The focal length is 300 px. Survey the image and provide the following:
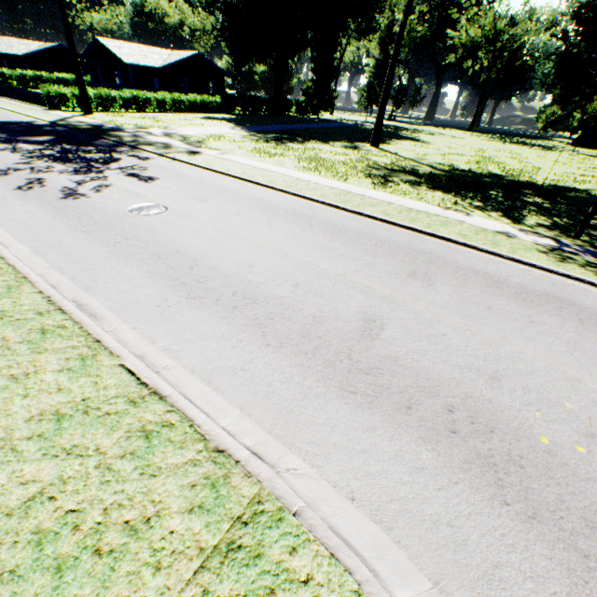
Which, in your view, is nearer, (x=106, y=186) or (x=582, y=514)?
(x=582, y=514)

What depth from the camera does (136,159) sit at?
48.4 ft

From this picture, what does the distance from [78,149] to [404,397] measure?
19331mm

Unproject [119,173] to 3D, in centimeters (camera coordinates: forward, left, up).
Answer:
(1239, 742, 517)

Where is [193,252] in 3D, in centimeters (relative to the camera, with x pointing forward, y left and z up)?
(730, 257, 113)

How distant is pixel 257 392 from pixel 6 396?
302 cm

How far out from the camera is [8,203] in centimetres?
881

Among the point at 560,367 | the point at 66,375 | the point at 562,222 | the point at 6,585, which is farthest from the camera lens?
the point at 562,222

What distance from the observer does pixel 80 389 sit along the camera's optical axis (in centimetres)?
379

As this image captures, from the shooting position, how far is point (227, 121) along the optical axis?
33562mm

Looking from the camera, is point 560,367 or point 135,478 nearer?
point 135,478

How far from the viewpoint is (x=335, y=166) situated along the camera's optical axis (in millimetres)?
17750

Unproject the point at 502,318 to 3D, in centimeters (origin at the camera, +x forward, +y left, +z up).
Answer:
(609, -416, -41)

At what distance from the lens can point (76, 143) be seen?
55.0 ft

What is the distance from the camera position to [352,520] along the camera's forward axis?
2949 mm

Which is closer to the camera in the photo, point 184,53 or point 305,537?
point 305,537

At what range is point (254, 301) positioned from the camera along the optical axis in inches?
230

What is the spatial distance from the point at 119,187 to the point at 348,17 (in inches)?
1943

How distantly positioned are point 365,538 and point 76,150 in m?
19.8

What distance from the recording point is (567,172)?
24.3 meters

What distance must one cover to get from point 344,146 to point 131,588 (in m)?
27.2

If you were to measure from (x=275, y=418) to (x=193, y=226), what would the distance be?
659 cm

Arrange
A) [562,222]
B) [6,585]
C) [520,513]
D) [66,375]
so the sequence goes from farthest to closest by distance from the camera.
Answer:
1. [562,222]
2. [66,375]
3. [520,513]
4. [6,585]
